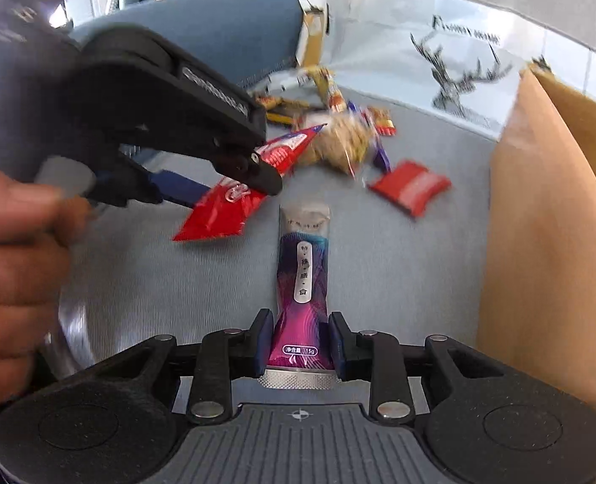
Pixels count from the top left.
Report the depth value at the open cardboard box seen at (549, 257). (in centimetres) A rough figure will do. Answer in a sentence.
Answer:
Its depth is about 11 cm.
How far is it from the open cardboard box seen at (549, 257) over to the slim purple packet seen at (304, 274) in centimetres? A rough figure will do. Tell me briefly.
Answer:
Roughly 12 cm in a straight line.
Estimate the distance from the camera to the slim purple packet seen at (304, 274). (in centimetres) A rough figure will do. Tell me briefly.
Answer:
About 13 cm from the camera.
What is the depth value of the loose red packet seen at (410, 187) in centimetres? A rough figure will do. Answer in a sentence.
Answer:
The loose red packet seen at (410, 187) sits about 27 cm away.
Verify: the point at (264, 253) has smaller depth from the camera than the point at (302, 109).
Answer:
yes
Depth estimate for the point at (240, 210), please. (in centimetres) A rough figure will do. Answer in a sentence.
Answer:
I'd say 17 cm.
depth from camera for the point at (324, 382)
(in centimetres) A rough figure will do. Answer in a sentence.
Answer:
It's about 11 cm away.
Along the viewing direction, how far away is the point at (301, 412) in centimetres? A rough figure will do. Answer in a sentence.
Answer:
Its depth is about 6 cm.
